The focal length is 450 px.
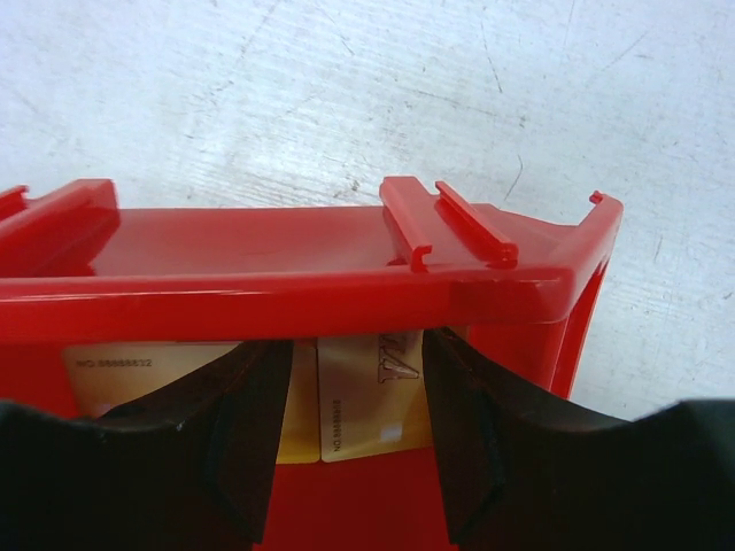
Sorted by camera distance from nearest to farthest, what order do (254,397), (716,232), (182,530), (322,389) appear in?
(182,530)
(254,397)
(322,389)
(716,232)

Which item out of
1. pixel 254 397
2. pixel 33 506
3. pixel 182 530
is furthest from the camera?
pixel 254 397

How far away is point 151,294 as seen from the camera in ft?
0.249

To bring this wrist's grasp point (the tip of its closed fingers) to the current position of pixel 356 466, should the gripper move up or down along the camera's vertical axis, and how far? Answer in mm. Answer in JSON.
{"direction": "down", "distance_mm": 56}

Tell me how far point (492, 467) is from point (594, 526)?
0.98 inches

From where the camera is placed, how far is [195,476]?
2.53 inches

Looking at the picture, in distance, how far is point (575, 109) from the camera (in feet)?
0.637

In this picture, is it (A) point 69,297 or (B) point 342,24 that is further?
(B) point 342,24

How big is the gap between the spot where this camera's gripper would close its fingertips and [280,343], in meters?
0.030

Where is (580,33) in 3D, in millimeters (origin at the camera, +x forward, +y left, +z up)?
(194, -94, 104)

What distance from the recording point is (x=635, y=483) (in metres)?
0.041

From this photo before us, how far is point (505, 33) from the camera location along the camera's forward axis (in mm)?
195

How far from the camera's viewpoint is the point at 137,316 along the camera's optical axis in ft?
0.253

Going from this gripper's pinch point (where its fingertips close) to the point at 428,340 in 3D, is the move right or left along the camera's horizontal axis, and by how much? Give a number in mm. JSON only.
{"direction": "right", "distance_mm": 22}

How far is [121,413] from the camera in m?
0.072

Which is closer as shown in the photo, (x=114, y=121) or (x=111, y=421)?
(x=111, y=421)

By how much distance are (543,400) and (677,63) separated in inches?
7.44

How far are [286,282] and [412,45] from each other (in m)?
0.158

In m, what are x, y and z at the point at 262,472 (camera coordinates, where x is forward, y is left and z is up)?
(0.106, 0.024, -0.047)

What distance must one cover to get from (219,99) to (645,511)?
0.679 ft

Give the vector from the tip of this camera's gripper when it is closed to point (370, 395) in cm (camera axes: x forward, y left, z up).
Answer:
(1.9, -0.5, -2.6)

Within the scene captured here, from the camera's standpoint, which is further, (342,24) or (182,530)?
(342,24)

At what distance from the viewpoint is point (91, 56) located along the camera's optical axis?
0.657 ft

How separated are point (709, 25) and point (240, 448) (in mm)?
246

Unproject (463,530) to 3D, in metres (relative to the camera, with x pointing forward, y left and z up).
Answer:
(0.091, -0.020, -0.052)

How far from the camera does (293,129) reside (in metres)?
0.198

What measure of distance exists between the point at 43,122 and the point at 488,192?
0.201 meters
